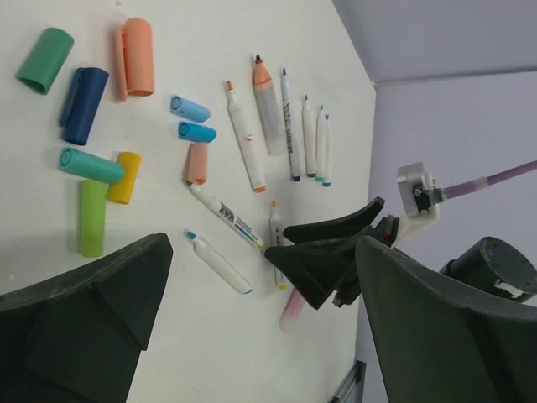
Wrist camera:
(1) How deep is the blue cap @ (181, 107) relative to the fingertips, in the gripper's pointing direction?
(A) 0.113 m
(B) 0.187 m
Solution: (A) 0.113 m
(2) What about the orange cap @ (135, 35), within 0.2 m of the jaw tips?
(A) Yes
(B) No
Solution: (A) Yes
(3) State the lateral offset of the blue cap @ (181, 107) with respect to the gripper tips.
(A) right by 0.060 m
(B) left by 0.060 m
Solution: (B) left by 0.060 m
(4) left/right distance from the fingertips to the green cap @ (38, 73)
(A) left by 0.102 m
(B) right by 0.102 m
Solution: (A) left by 0.102 m
(5) The green cap @ (38, 73) — how far ahead of the fingertips along the approach axis?
(A) 0.026 m
(B) 0.055 m
Solution: (B) 0.055 m
